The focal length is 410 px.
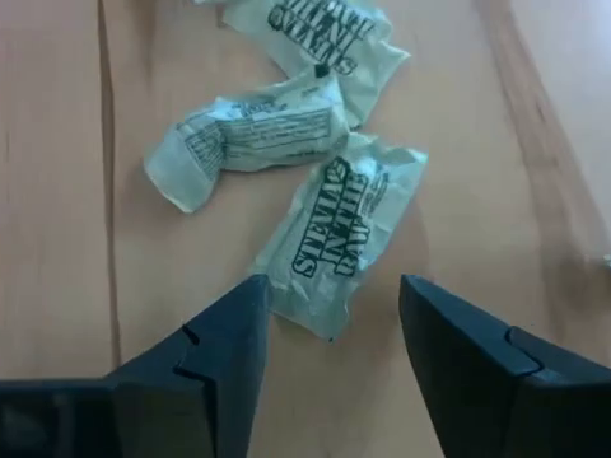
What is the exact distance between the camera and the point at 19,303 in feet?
0.358

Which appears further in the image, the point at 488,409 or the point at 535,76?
the point at 535,76

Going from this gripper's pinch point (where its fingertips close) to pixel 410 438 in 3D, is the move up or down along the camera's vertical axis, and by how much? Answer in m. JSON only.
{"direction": "down", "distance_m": 0.036}

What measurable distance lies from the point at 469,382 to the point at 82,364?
0.306 ft

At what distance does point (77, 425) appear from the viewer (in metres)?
0.035

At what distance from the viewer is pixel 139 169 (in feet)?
0.389

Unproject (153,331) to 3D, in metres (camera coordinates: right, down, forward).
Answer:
(-0.040, 0.027, 0.109)

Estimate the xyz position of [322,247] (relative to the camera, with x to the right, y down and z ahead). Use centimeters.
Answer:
(0.4, 0.5, 11.0)

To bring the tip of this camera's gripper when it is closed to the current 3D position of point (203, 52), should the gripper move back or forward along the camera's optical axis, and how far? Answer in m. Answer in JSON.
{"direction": "forward", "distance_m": 0.018}

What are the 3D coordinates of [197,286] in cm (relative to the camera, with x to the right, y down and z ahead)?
(-2.9, 1.6, 11.2)

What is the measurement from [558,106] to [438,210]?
54 mm

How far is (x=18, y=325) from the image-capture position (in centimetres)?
10.8

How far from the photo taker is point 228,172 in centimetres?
11.9

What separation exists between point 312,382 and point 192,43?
10.6 cm

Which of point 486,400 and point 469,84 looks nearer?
point 486,400

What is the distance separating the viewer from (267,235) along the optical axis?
0.116 meters

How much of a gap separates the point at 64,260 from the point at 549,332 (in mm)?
135

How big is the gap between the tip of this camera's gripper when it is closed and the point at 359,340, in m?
0.013

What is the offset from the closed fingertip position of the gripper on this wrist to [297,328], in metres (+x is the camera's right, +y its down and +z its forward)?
(-0.013, 0.009, 0.002)

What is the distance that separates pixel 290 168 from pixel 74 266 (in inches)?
2.57

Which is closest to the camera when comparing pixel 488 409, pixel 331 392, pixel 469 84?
pixel 488 409

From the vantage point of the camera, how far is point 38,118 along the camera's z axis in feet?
0.395

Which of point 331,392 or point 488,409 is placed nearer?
point 488,409

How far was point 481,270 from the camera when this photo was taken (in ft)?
0.386

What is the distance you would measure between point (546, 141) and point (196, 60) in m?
0.111

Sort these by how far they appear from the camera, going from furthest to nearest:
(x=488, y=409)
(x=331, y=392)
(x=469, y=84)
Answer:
1. (x=469, y=84)
2. (x=331, y=392)
3. (x=488, y=409)

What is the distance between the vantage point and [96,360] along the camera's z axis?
0.107m
